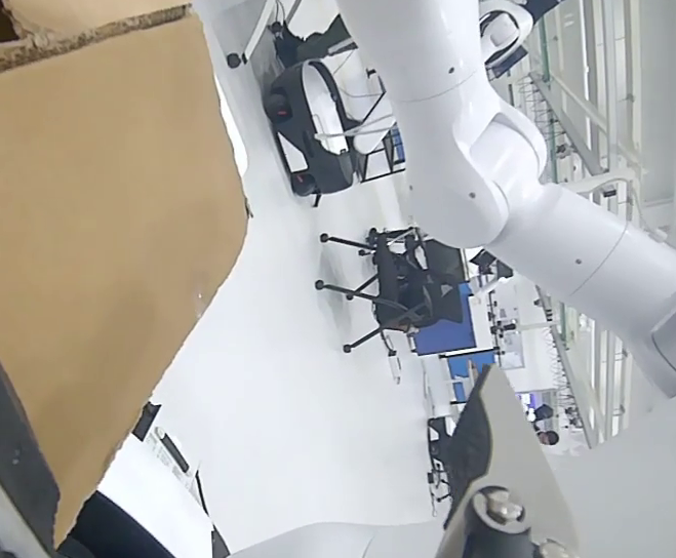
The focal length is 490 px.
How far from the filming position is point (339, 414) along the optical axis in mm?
2933

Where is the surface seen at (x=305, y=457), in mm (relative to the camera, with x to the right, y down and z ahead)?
(-147, 878, 2345)

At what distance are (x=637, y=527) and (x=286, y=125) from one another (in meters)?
2.67

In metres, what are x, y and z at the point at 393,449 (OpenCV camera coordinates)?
(0.442, 1.335, 3.847)

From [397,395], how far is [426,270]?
1.33 meters

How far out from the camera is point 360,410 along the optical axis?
332.8 centimetres

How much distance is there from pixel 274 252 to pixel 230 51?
98.6 centimetres

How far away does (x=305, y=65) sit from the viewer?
8.909 feet

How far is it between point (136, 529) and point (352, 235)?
335.3cm

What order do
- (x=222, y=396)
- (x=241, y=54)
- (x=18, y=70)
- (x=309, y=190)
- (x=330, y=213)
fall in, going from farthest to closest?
(x=330, y=213)
(x=309, y=190)
(x=241, y=54)
(x=222, y=396)
(x=18, y=70)

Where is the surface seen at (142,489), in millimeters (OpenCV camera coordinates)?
(-318, 348, 734)

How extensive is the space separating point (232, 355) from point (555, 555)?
6.238 ft

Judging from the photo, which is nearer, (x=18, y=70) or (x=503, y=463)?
(x=503, y=463)

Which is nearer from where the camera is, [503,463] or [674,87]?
[503,463]

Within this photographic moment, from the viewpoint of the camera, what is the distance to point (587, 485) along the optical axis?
0.35m

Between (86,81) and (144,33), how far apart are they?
0.06 m

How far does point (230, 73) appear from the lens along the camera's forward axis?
2.42 metres

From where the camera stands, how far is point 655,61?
7.05 m

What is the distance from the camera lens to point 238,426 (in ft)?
5.98

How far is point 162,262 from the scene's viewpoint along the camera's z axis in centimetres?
20.2

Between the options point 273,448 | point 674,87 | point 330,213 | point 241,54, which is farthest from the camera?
point 674,87

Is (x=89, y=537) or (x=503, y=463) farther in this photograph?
(x=89, y=537)

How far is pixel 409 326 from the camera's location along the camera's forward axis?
3367 mm
